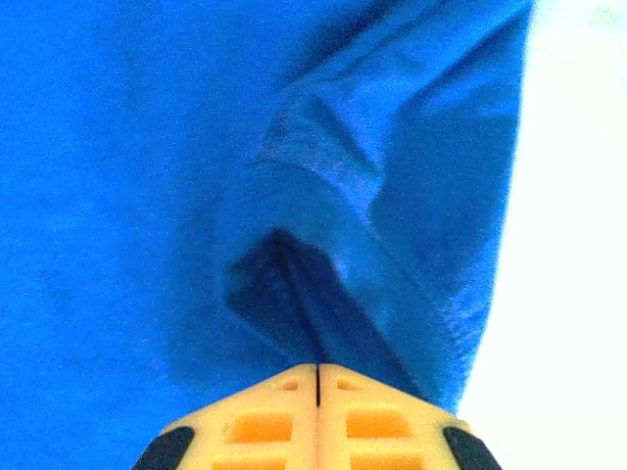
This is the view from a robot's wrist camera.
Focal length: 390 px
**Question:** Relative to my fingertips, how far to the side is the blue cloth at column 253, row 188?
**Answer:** Left: 16 mm.

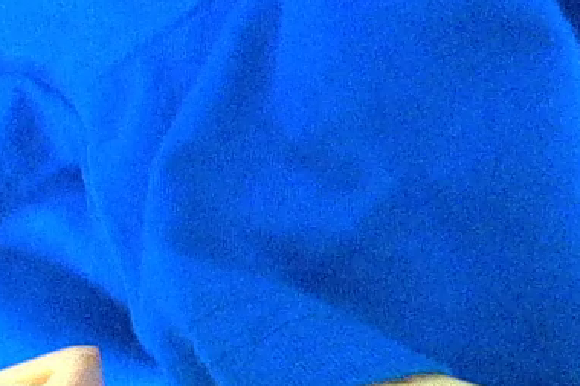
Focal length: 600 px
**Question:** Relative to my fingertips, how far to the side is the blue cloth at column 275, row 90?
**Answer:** Right: 13 mm.

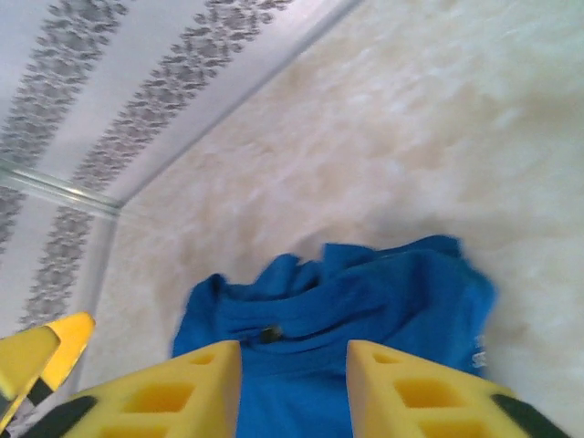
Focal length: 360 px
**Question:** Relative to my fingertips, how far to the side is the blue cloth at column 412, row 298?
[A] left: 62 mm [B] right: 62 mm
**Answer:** [B] right: 62 mm

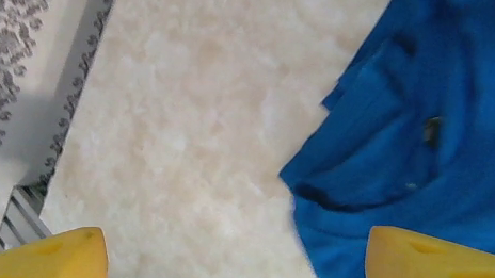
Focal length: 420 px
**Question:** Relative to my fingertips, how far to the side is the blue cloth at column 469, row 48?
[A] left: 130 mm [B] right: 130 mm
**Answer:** [B] right: 130 mm

